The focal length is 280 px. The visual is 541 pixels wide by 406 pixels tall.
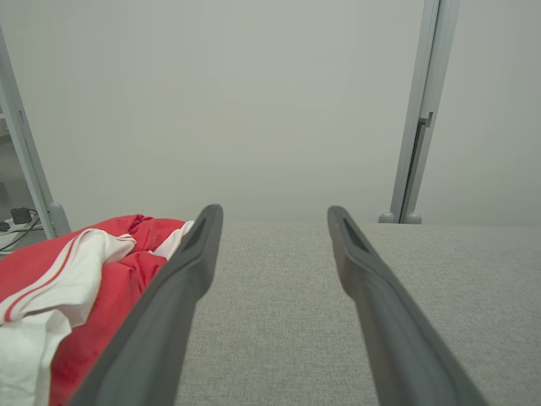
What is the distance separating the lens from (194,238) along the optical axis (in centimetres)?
9.0

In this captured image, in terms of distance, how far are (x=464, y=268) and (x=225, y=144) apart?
22.29 inches

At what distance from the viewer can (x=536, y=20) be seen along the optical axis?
505mm

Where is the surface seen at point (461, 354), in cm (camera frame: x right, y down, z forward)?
(15.9, 12.7, 22.0)

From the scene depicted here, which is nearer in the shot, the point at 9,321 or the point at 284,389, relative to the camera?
the point at 9,321

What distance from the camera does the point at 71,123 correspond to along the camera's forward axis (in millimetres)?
723

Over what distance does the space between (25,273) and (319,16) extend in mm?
638

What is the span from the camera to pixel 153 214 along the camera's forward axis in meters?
0.816

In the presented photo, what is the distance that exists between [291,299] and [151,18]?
2.163 ft

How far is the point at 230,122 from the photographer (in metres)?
0.679

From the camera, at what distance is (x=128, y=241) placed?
29.1 centimetres

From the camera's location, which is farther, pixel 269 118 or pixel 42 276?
pixel 269 118

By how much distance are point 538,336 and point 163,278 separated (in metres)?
0.326

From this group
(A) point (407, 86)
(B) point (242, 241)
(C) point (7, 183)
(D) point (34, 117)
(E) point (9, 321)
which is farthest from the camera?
(C) point (7, 183)

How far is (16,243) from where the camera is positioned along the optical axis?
106.2 cm

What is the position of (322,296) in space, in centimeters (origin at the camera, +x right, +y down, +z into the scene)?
(5.4, 9.8, 28.8)

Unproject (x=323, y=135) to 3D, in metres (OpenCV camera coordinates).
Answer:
(0.131, -0.165, 0.666)

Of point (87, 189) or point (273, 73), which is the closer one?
point (273, 73)

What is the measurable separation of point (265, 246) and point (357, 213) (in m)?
0.437

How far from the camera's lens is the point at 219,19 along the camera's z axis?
585 millimetres

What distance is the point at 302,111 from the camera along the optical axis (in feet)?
2.127

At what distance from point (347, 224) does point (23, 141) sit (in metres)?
1.053

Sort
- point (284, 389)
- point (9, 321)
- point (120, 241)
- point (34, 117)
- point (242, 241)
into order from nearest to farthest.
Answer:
point (9, 321)
point (284, 389)
point (120, 241)
point (242, 241)
point (34, 117)
